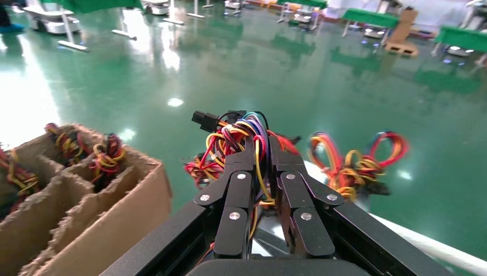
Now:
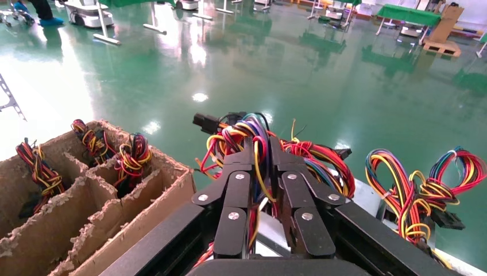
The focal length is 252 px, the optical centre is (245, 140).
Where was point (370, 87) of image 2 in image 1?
[338, 86]
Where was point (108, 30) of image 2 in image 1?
[75, 36]
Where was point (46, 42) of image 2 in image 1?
[6, 49]
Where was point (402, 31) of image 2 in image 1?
[366, 33]
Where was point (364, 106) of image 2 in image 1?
[334, 104]
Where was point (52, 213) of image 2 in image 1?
[30, 210]
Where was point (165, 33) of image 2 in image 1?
[135, 38]
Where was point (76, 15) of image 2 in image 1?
[37, 21]
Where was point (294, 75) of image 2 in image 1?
[266, 77]
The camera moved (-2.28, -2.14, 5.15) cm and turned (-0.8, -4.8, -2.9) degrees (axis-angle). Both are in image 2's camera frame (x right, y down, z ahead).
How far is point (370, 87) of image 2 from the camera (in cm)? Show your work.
Match in image 1: (338, 86)
Lens distortion: small
Corrected for the turn = (338, 86) rotated by (0.8, 4.8, 2.9) degrees = (366, 86)
Disparity in x = 366 - 370 = -4 px, too small to triangulate
Depth ≈ 320.3 cm
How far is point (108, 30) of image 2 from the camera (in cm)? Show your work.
Match in image 1: (75, 36)
Lens distortion: small
Corrected for the turn = (75, 36) rotated by (0.8, 4.8, 2.9) degrees = (108, 30)
Disparity in x = 108 - 108 = 0 px, too small to triangulate
Depth ≈ 368.3 cm
